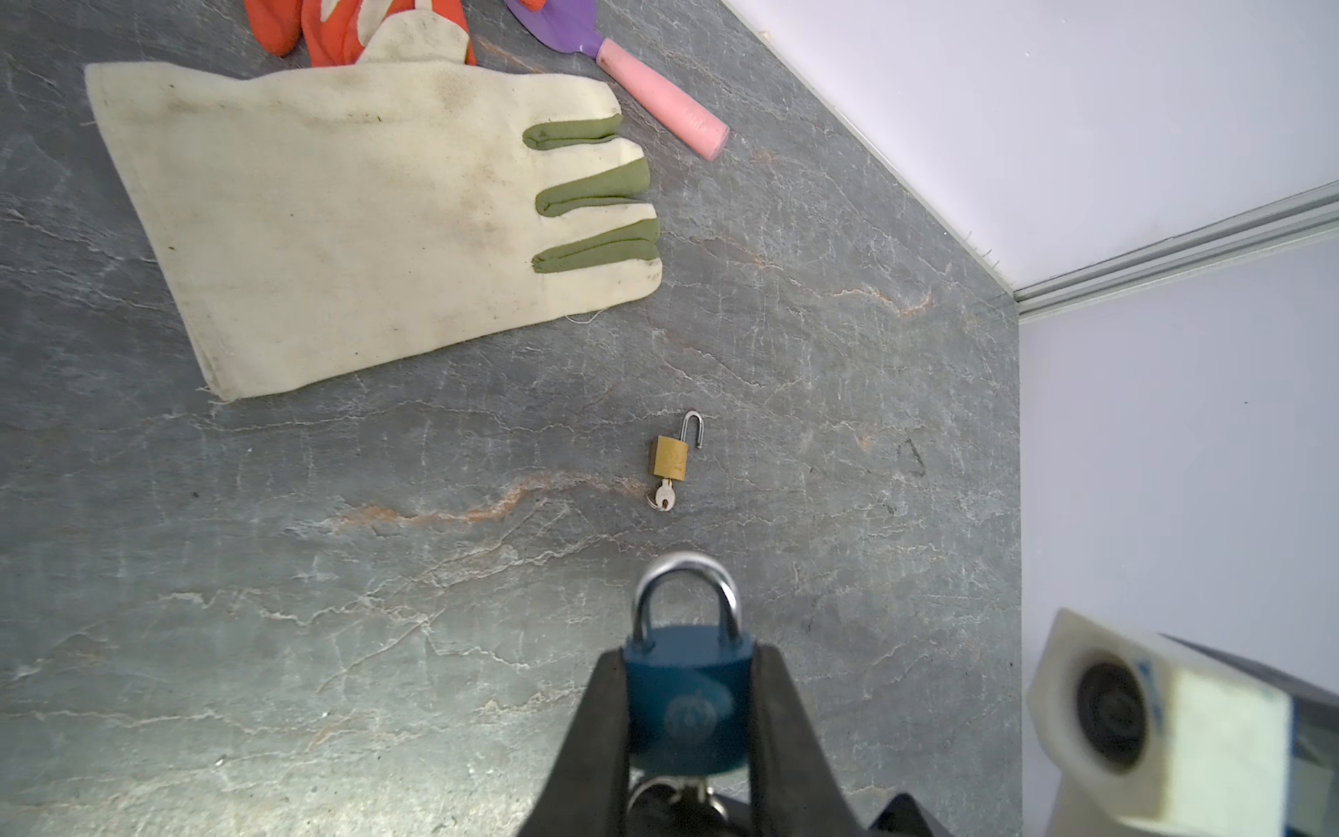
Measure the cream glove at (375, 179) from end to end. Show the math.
Real size ~ 24.6 cm
Edges: (149, 238), (620, 116)
Size in pixels = sqrt((620 - 149)**2 + (238 - 116)**2) = 487 px
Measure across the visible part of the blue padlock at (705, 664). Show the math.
Real size ~ 2.3 cm
Edges: (625, 660), (749, 667)
Size in pixels = sqrt((749 - 625)**2 + (667 - 660)**2) = 124 px
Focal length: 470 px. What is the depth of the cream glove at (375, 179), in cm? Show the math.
Depth = focal length * real size / size in pixels = 470 * 24.6 / 487 = 23.7 cm
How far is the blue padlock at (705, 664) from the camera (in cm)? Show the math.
Depth = focal length * real size / size in pixels = 470 * 2.3 / 124 = 8.7 cm
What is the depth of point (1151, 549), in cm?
50.5
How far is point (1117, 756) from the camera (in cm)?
9.5
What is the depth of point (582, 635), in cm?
27.0
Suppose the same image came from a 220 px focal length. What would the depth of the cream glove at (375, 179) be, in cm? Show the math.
Depth = focal length * real size / size in pixels = 220 * 24.6 / 487 = 11.1 cm
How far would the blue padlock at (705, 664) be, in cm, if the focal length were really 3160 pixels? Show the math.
Depth = focal length * real size / size in pixels = 3160 * 2.3 / 124 = 58.6 cm
